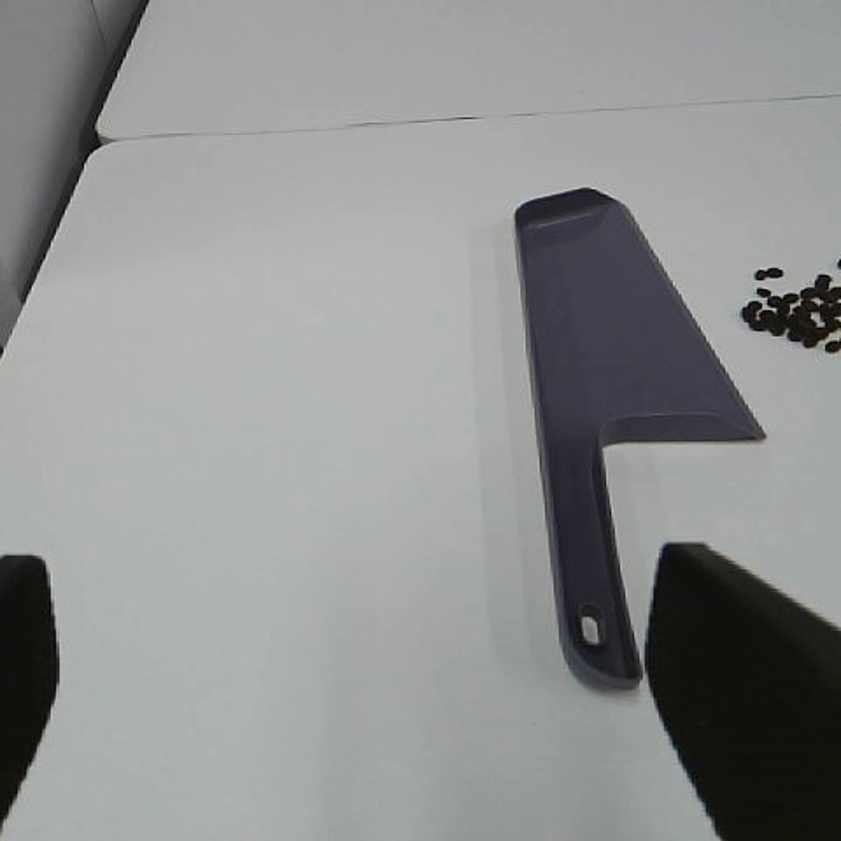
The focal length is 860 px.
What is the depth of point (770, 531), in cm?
40.7
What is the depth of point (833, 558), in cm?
39.6
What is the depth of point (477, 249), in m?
0.56
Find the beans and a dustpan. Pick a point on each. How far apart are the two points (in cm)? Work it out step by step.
Beans: pixel (810, 314), depth ~ 49.9 cm
Dustpan: pixel (614, 335), depth ~ 49.5 cm
Difference in the image plane ~ 11.3 cm
Depth difference = 49.9 - 49.5 = 0.4 cm
Total distance = sqrt(difference in the image plane**2 + depth difference**2) = sqrt(11.3**2 + 0.4**2) = 11.3 cm
